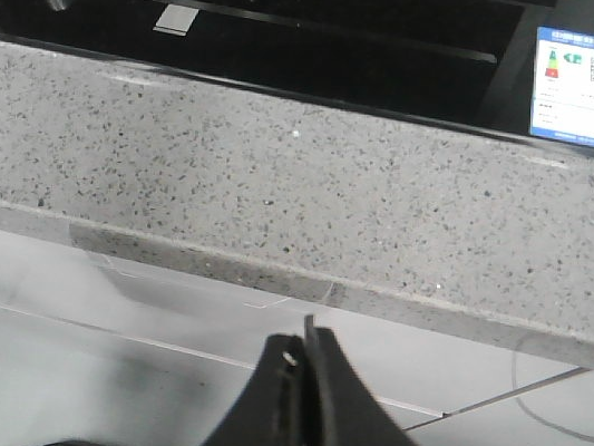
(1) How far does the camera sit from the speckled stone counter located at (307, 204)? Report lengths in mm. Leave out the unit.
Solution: 246
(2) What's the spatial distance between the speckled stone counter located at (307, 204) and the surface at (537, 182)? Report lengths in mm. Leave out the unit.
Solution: 105
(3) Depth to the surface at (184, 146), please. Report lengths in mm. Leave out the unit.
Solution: 258
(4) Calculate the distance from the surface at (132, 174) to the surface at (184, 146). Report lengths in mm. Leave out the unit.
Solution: 27
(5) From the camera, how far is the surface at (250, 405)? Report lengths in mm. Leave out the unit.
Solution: 84
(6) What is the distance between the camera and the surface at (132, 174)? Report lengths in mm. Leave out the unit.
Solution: 251
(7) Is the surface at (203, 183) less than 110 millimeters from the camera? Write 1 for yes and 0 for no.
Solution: 0
